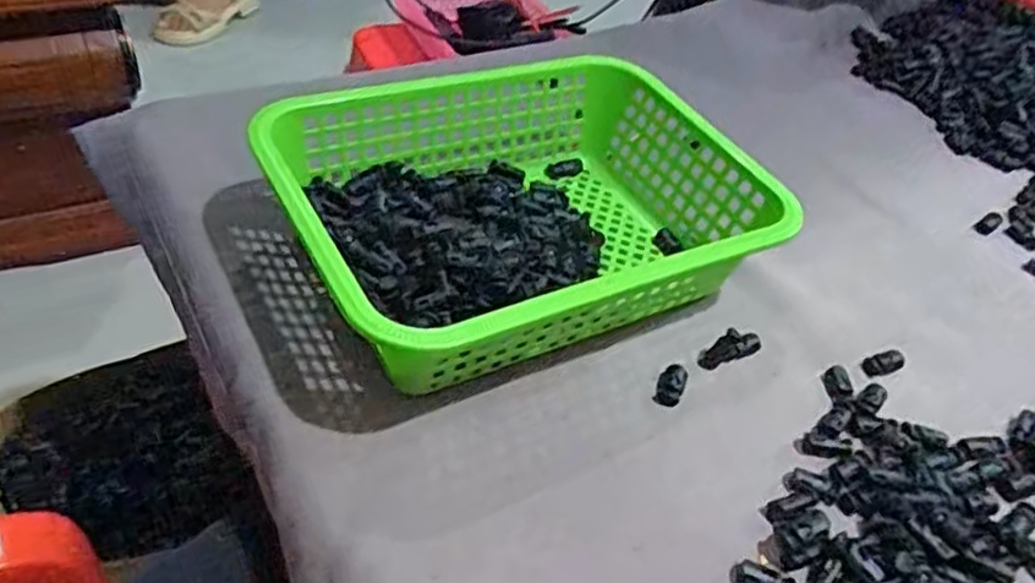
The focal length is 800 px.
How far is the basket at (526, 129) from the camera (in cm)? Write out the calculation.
Edge pixels: (334, 303), (753, 157)
Real size ≈ 28.5 cm
Size in the image = √((753 − 334)² + (303 − 157)²) = 444 px
Depth = focal length × real size ÷ size in the image = 800 × 28.5 ÷ 444 = 51.4 cm
